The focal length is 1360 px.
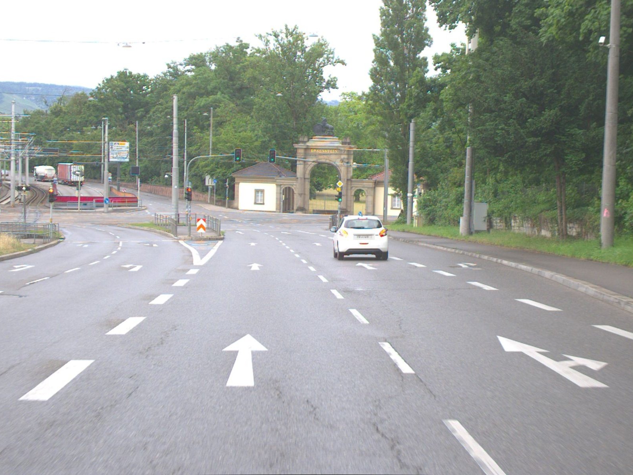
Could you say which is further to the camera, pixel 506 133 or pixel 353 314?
pixel 506 133

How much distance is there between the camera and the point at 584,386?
12561mm

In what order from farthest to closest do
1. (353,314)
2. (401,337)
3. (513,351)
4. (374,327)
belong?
(353,314), (374,327), (401,337), (513,351)

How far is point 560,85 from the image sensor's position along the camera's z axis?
50.4 metres

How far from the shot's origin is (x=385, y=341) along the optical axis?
1675 centimetres

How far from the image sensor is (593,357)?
15211 millimetres

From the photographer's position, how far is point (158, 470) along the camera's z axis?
27.2 ft

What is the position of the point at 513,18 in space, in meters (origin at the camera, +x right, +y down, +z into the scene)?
(9.16, -10.15, 63.15)

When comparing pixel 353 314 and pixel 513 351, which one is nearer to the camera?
pixel 513 351

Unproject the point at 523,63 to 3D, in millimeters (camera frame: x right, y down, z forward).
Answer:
(7670, -6401, 50315)

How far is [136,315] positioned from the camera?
69.8ft

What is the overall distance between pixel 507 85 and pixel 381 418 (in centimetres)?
4108

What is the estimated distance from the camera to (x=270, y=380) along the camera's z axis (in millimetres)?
12870

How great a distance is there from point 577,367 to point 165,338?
5407 millimetres

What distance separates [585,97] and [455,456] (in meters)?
42.4

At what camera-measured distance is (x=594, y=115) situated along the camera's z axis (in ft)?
162

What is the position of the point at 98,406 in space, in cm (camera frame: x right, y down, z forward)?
(-177, 136, 1097)

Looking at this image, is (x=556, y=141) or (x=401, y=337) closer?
(x=401, y=337)

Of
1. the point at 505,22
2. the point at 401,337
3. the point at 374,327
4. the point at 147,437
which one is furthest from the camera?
the point at 505,22

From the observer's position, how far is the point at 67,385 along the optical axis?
1229 cm

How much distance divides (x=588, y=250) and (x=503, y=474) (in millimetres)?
35076

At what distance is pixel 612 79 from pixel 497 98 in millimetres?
4557

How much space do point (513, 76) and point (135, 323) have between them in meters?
32.8
